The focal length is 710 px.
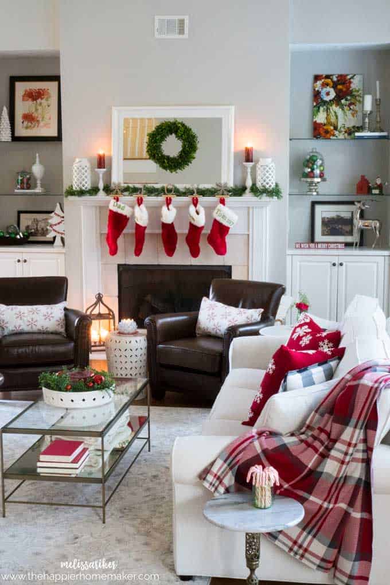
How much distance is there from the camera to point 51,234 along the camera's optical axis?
644cm

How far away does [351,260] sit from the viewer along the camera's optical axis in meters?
6.01

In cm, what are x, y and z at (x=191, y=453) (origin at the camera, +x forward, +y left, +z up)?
(244, 1, -55)

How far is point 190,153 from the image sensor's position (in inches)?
231

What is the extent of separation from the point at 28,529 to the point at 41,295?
2507mm

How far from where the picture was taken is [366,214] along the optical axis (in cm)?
646

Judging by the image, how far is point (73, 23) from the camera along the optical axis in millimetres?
5859

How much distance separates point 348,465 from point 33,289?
3.47m

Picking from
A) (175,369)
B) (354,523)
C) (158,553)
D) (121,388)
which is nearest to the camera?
(354,523)

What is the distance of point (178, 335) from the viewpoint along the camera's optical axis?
4938 mm

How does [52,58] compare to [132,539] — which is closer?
[132,539]

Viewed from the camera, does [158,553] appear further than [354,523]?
Yes

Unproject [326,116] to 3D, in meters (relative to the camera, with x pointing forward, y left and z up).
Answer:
(6.34, -1.17, 1.57)

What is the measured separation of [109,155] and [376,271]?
2.47 m

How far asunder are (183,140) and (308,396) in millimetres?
3799

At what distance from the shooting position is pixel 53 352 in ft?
15.6

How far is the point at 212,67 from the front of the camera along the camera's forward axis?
5.84 m

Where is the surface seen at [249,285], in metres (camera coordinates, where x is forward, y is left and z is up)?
(5.05, -0.39, 0.05)

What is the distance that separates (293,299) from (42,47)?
3009 mm

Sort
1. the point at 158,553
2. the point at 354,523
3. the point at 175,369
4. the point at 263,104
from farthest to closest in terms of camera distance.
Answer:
the point at 263,104, the point at 175,369, the point at 158,553, the point at 354,523

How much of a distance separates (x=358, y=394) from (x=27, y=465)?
158 cm

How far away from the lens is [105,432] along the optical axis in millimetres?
3004

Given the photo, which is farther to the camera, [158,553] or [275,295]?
[275,295]
